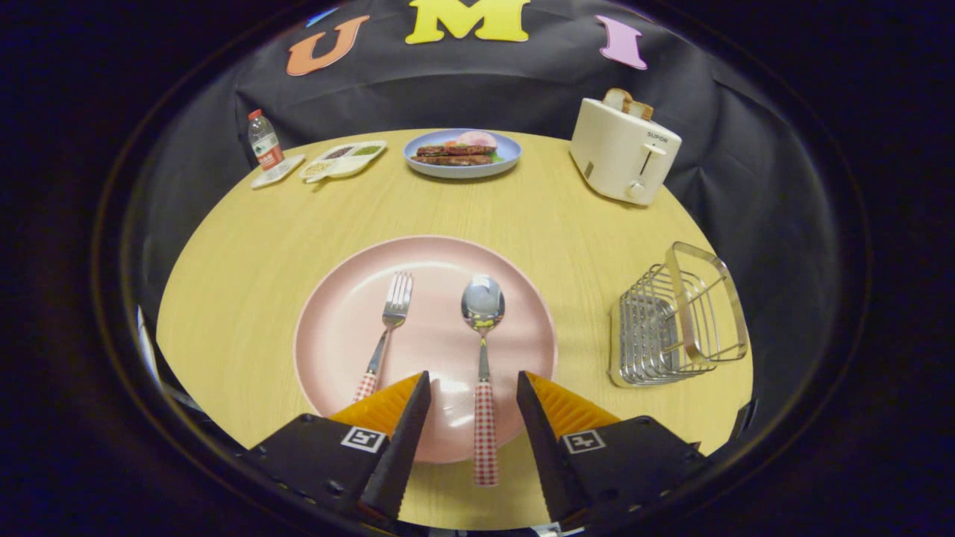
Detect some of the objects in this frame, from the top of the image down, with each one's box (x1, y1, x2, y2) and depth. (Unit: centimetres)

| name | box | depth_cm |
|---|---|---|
| white toaster | [570, 98, 682, 205] | 25.7 |
| blue plate | [404, 128, 522, 179] | 38.6 |
| white divided sauce dish | [299, 140, 387, 183] | 34.6 |
| pink plate | [293, 236, 557, 463] | 17.2 |
| metal fork | [352, 271, 413, 403] | 19.6 |

